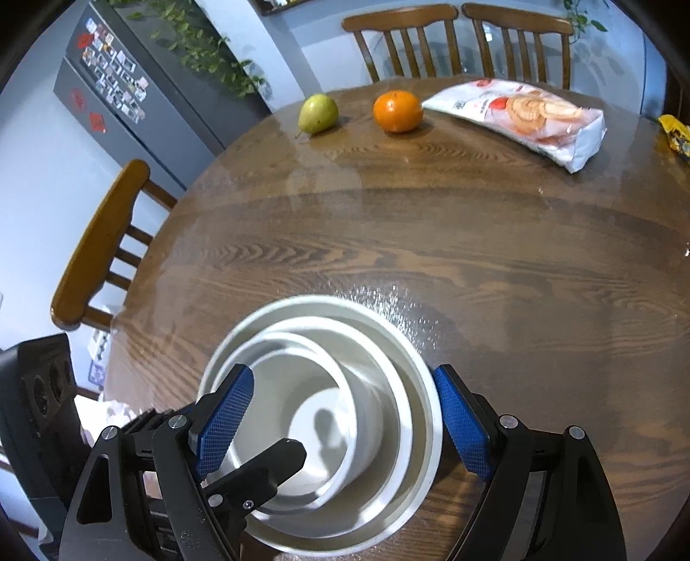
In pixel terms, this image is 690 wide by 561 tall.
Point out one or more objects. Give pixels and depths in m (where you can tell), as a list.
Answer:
- wide plate [425, 414]: 0.100 m
- small deep bowl [345, 401]
- round wooden table [475, 242]: 0.182 m
- snack bag [531, 117]: 0.161 m
- shallower dish [388, 389]
- pear [318, 114]: 0.301 m

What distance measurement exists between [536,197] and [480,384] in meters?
0.169

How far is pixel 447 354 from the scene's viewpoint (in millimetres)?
155

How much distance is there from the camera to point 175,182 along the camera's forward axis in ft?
3.826

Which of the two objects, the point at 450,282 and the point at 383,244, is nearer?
the point at 450,282

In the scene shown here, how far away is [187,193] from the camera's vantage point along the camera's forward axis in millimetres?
431

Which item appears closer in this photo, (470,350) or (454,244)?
(470,350)

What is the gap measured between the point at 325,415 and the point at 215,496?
8.5 centimetres

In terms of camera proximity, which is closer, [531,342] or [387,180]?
[531,342]

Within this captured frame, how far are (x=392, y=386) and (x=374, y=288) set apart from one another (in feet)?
0.329

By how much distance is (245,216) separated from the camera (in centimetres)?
30.2

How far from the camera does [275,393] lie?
0.146 m

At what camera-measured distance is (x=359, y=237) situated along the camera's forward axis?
0.221m

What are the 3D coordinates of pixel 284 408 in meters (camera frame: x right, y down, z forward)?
(-0.036, 0.069, 0.151)

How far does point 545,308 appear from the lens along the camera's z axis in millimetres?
141

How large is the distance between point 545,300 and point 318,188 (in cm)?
24.2

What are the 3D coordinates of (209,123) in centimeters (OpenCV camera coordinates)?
(-57.0, -73.6, 86.2)

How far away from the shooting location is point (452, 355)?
15.4 centimetres
